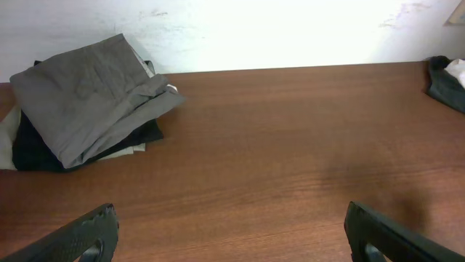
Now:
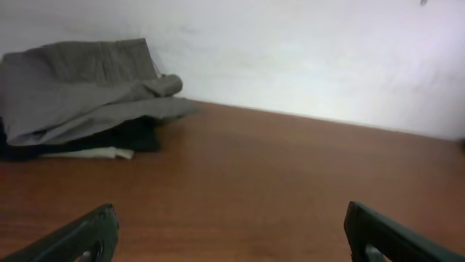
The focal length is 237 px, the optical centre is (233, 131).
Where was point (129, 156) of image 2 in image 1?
[143, 149]
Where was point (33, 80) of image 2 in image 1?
[50, 103]
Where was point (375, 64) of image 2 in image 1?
[342, 8]
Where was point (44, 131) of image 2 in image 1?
[83, 153]
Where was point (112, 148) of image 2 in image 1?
[130, 147]
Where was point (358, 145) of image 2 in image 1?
[326, 90]
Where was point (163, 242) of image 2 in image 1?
[183, 207]
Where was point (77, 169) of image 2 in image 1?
[111, 167]
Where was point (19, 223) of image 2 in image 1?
hidden
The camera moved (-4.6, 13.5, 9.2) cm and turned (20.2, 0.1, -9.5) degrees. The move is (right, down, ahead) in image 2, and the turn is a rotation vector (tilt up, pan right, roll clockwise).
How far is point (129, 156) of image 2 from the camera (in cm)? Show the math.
Same point in image 1: (143, 149)
Lens distortion: small
Without the rotation = (143, 149) rotated by (-20.2, -0.1, 9.5) degrees = (126, 221)
Parallax in y = 221 - 156 = 65 px
Pixels from centre = 221 - 131 = 90 px
Depth = (focal length * move down - pixels from centre * move ahead) / parallax = (237 * 13.5 - 90 * 9.2) / 65 = (3199.5 - 828) / 65 = 2371.5 / 65 = 36.5 cm
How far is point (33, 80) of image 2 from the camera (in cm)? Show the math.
Same point in image 1: (50, 103)
Lens distortion: small
Without the rotation = (50, 103) rotated by (-20.2, -0.1, 9.5) degrees = (50, 157)
Parallax in y = 157 - 80 = 77 px
Pixels from centre = 157 - 131 = 26 px
Depth = (focal length * move down - pixels from centre * move ahead) / parallax = (237 * 13.5 - 26 * 9.2) / 77 = (3199.5 - 239.2) / 77 = 2960.3 / 77 = 38.4 cm
